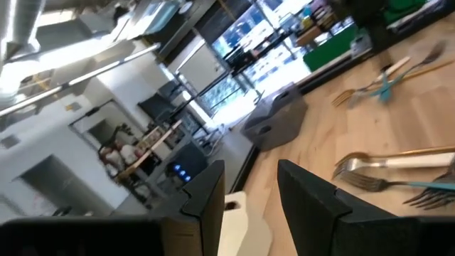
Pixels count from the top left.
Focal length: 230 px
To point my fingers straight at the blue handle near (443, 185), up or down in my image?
Down.
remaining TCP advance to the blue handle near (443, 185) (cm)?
~11.1 centimetres.
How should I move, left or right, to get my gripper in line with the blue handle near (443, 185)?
Right.
